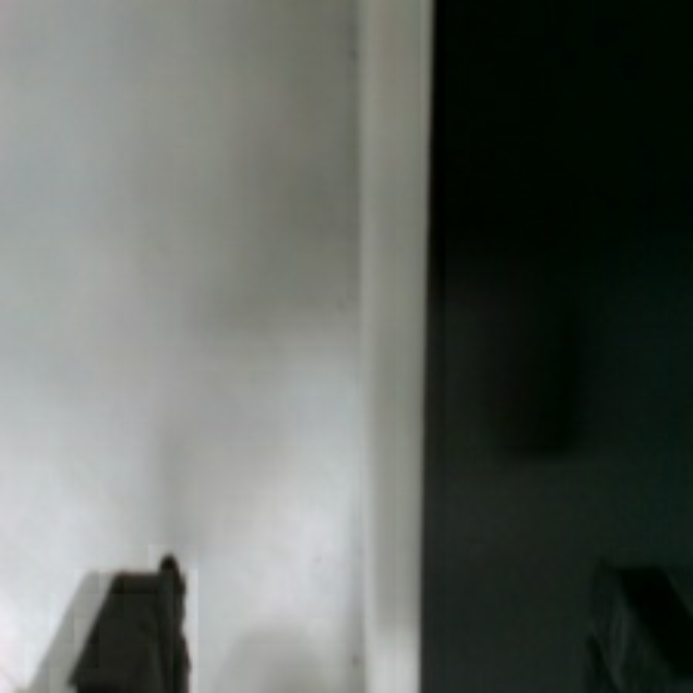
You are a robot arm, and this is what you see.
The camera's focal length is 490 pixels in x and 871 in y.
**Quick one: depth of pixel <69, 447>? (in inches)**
3.9

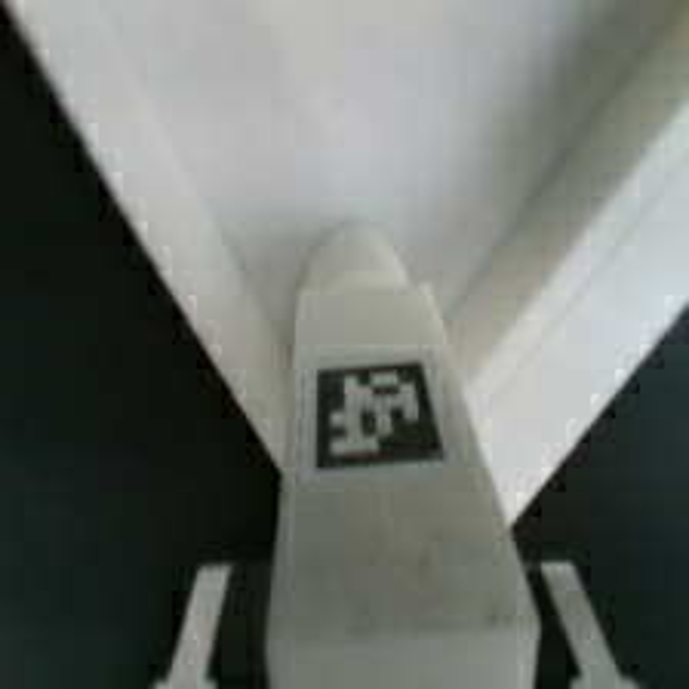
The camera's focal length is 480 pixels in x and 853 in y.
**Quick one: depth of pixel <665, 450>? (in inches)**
6.6

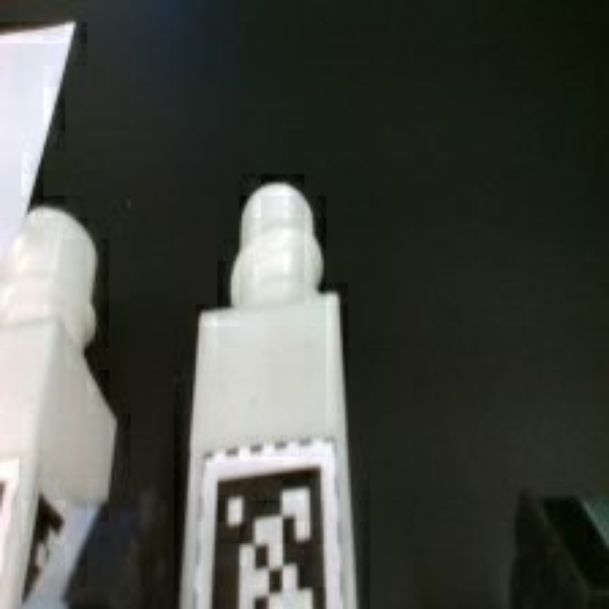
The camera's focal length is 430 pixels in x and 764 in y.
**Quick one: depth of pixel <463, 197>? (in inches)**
5.5

